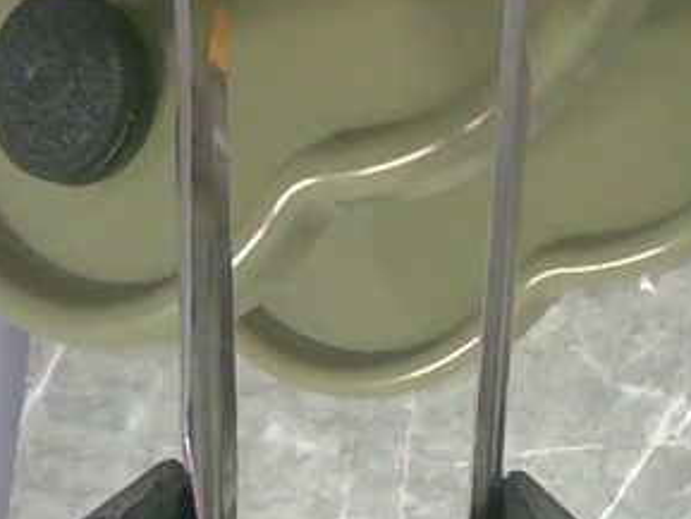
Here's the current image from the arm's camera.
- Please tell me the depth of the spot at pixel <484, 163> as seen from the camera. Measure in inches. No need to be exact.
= 8
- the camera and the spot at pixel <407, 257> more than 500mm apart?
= No.
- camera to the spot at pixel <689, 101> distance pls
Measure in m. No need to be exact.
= 0.31
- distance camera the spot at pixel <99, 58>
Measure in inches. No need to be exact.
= 10
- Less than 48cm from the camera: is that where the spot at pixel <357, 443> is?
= Yes.
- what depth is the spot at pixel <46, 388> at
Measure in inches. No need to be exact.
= 18
